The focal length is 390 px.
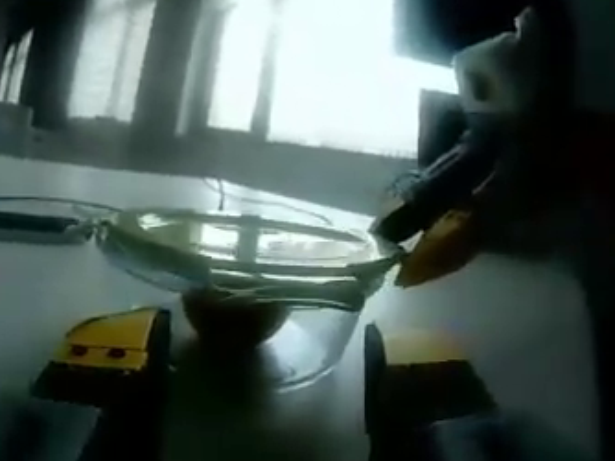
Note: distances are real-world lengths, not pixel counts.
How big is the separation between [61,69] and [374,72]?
13.577ft

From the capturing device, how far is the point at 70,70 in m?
3.542

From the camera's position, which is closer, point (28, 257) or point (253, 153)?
point (28, 257)

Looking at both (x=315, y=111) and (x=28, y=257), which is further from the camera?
(x=315, y=111)

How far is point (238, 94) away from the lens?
2.073 m

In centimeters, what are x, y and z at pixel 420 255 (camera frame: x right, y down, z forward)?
(6.5, 1.6, 21.8)

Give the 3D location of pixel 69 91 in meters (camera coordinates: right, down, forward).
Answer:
(-2.642, -1.451, 3.529)

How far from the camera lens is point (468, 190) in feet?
0.890

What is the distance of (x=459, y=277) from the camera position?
0.509m

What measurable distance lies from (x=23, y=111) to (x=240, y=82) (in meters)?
1.244

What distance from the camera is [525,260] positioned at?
2.324ft

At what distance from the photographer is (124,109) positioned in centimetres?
280.0

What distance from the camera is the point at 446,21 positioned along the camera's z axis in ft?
3.012

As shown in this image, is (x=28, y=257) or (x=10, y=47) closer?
(x=28, y=257)

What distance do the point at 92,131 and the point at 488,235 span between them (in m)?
3.649

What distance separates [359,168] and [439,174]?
1.396 meters

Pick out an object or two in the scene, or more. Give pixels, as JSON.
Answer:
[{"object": "dark round tomato", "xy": [229, 314]}, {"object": "clear glass container", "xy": [308, 345]}, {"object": "thin lid", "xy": [236, 235]}]

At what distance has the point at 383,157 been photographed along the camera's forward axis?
157.7 centimetres
